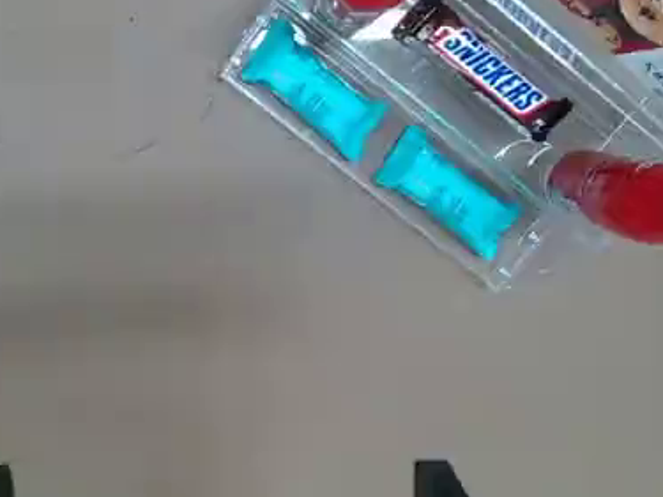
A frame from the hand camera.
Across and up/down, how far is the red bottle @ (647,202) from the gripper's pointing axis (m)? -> right: 0.239m; up: 0.040m
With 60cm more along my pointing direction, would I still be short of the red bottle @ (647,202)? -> no
